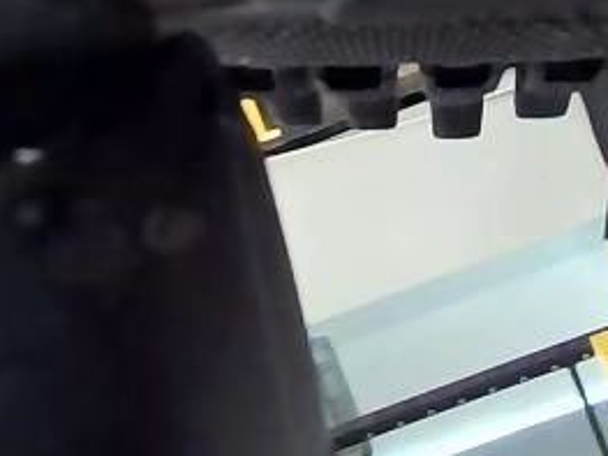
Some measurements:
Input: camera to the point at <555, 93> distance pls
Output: 12cm.
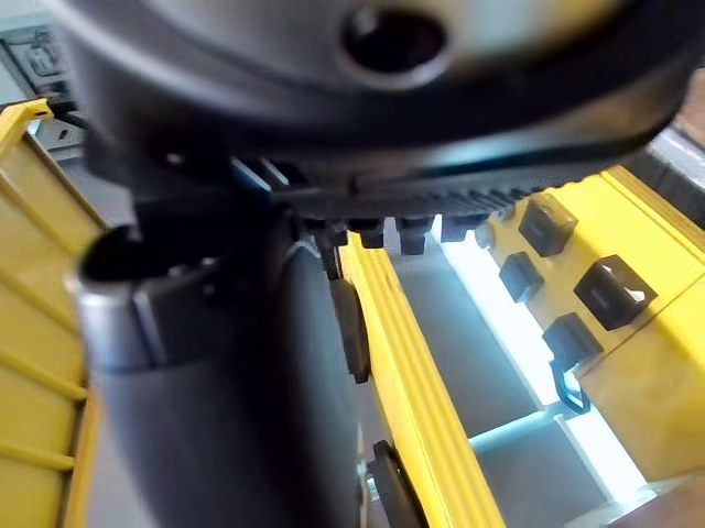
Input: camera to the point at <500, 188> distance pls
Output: 6cm.
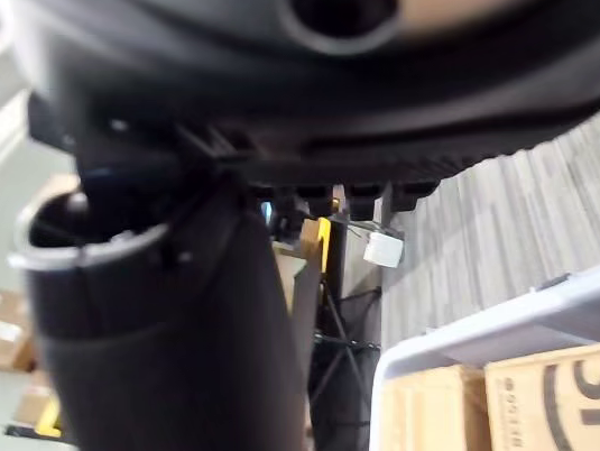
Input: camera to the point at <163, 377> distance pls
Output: 5cm.
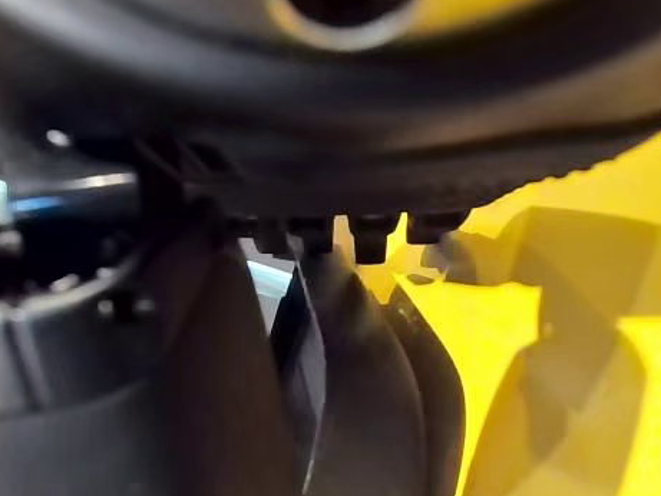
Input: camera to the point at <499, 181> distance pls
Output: 8cm.
